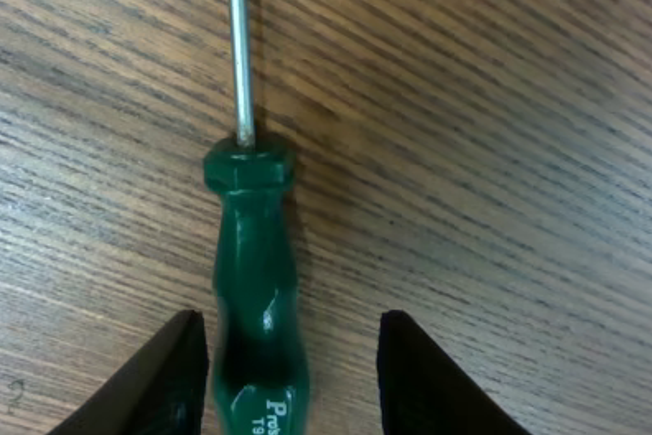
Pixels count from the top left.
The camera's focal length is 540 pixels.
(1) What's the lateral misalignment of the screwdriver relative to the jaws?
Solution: 0.6 cm left.
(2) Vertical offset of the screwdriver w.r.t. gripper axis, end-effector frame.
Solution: 1.0 cm down.
